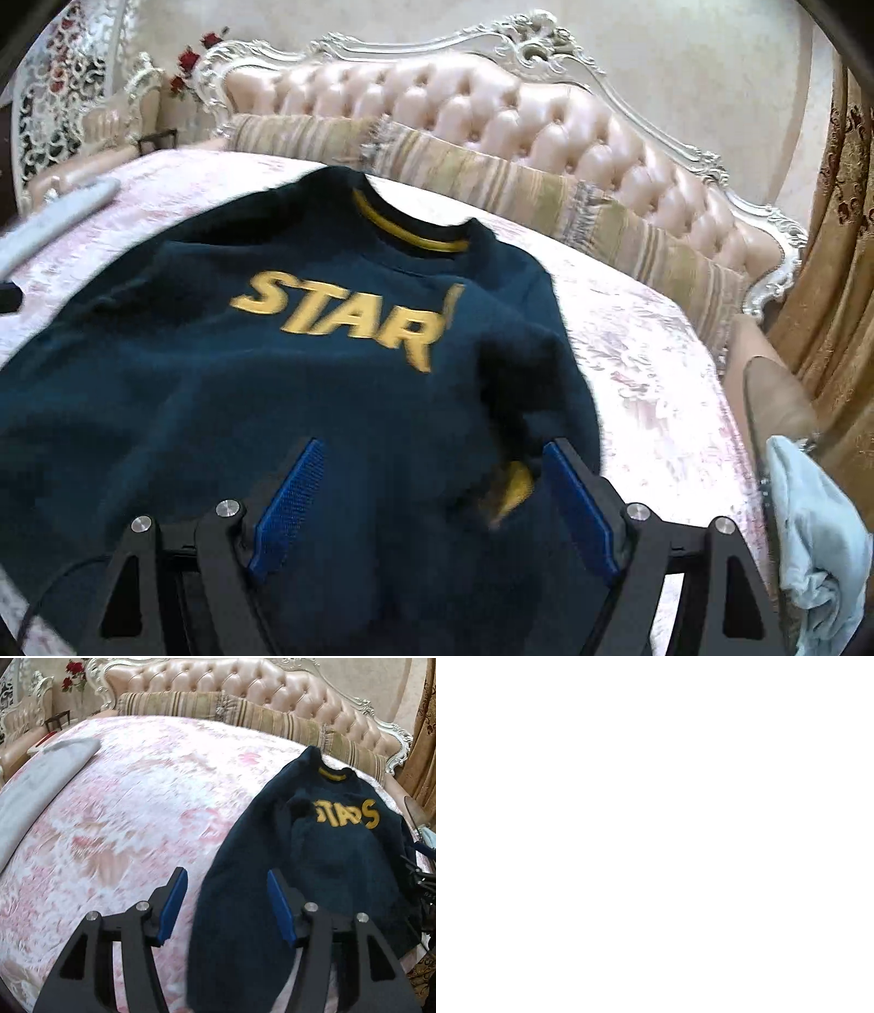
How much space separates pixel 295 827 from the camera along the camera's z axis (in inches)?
9.05

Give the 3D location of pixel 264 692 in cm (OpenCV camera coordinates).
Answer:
(22.2, -70.9, 67.8)

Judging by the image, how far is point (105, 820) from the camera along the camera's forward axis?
0.204 m

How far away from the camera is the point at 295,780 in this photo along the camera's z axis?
0.905 ft

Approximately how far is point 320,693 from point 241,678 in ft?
1.439

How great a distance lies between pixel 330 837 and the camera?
22.3 centimetres

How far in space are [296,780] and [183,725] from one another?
356mm

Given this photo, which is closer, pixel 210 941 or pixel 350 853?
pixel 210 941

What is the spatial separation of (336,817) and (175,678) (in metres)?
0.966

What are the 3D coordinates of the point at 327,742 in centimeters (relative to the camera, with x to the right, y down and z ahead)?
(52.2, -44.7, 68.0)

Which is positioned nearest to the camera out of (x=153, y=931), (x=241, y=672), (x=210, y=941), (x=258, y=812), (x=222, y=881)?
(x=153, y=931)

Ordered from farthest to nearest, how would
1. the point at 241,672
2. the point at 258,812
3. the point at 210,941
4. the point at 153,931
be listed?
1. the point at 241,672
2. the point at 258,812
3. the point at 210,941
4. the point at 153,931

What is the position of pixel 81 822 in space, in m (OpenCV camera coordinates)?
(-0.185, -0.015, 0.195)

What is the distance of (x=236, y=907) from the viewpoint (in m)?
0.153

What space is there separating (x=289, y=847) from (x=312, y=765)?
215mm

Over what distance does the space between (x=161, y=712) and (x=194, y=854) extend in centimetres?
75.4

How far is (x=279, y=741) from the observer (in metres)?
0.476

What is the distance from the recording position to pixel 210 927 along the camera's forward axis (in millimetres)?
140

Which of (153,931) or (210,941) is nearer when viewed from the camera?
(153,931)

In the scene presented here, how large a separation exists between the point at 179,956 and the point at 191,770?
0.269 meters

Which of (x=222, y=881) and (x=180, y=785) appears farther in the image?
(x=180, y=785)

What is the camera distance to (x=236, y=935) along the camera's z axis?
0.449 feet

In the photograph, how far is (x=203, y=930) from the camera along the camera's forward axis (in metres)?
0.139
